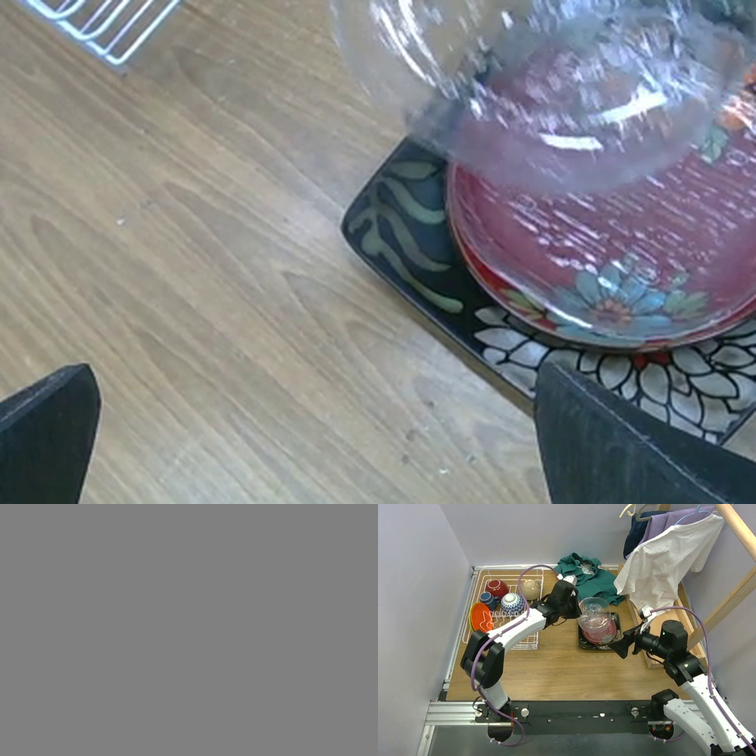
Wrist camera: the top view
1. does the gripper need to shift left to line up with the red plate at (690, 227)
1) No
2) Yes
1) No
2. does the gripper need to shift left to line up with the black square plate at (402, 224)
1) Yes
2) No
2) No
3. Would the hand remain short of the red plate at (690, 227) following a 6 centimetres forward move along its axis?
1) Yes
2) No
1) Yes
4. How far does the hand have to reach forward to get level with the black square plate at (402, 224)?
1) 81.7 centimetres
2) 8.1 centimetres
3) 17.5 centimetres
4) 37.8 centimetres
3) 17.5 centimetres
